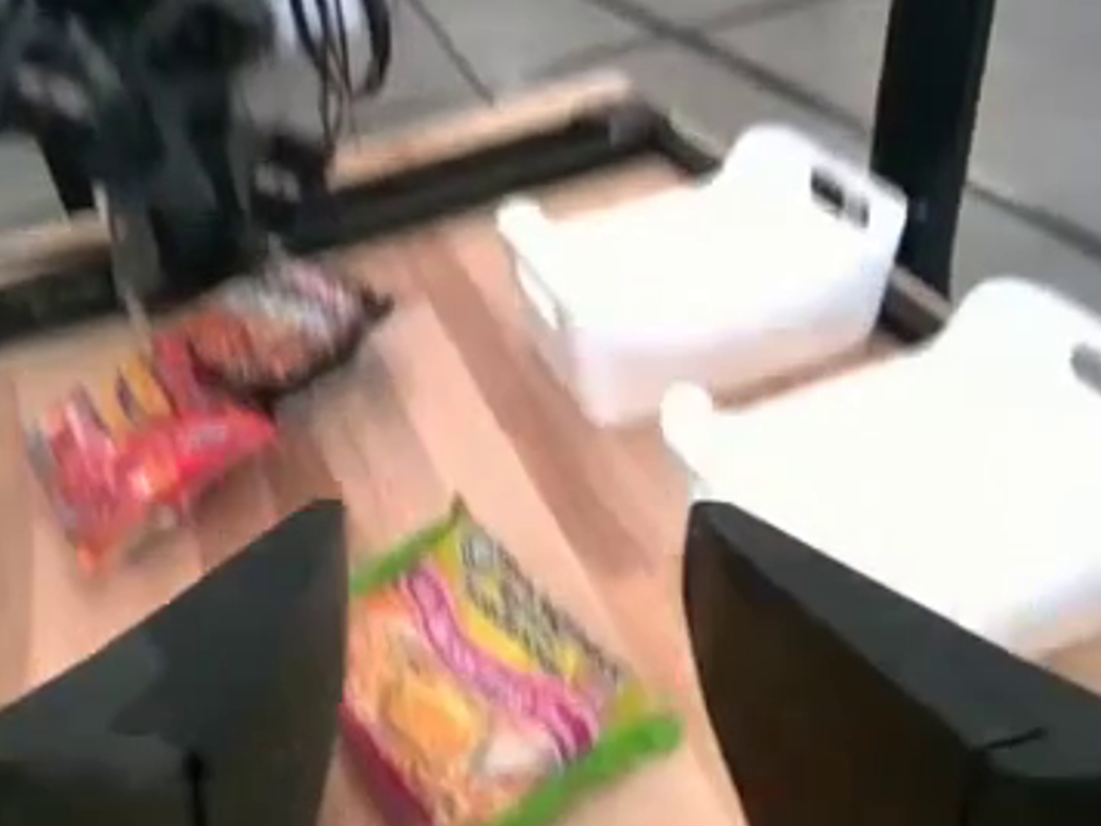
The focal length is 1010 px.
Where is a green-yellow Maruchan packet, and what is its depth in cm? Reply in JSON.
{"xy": [494, 713], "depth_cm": 37.2}
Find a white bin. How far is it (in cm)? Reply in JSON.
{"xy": [1016, 466], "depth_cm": 46.8}
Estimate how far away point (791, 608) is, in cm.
8.0
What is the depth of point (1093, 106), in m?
2.496
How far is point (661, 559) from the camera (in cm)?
46.8
